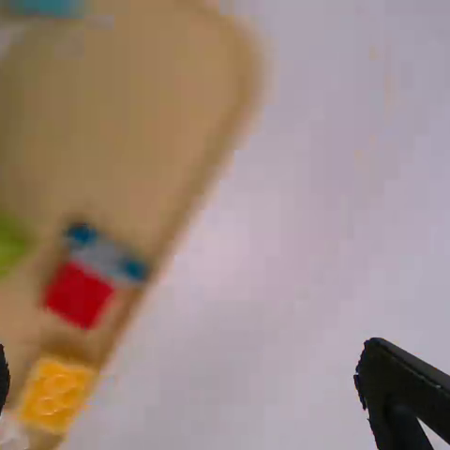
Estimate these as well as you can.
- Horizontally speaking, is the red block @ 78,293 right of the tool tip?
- no
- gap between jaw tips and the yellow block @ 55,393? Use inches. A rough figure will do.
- about 7 in
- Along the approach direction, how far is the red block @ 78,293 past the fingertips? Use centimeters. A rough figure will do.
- about 10 cm
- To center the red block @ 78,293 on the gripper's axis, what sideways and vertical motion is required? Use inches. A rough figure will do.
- left by 2 in; down by 2 in
